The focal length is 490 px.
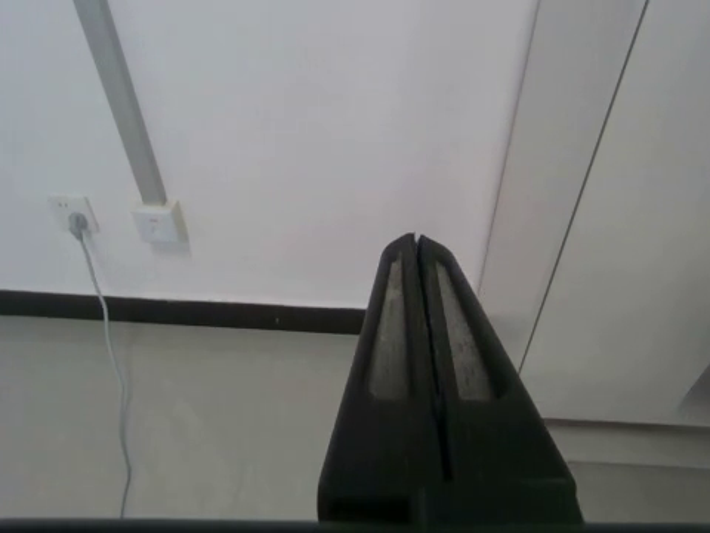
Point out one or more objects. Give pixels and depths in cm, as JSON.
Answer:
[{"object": "cabinet", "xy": [675, 193], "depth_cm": 39.2}]

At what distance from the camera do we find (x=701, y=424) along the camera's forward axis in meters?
0.615

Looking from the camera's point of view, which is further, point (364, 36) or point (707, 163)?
point (364, 36)

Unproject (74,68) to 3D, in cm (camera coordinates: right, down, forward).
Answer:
(-34.2, -24.2, 60.6)

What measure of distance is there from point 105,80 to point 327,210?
1.043ft

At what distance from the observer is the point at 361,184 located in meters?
0.673

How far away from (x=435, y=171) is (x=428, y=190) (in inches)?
1.20

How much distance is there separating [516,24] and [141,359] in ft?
2.415

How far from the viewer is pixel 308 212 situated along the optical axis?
70.6 centimetres

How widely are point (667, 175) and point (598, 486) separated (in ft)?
1.642

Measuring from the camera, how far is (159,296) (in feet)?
2.700

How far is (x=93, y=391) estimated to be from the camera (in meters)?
0.777

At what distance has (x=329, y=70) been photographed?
0.589 meters

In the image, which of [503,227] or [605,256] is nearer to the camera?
[605,256]

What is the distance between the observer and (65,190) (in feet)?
2.332

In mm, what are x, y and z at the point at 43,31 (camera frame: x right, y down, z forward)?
(-366, -276, 586)

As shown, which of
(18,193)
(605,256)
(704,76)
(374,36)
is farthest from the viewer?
(18,193)

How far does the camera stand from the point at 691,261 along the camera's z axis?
1.438 feet
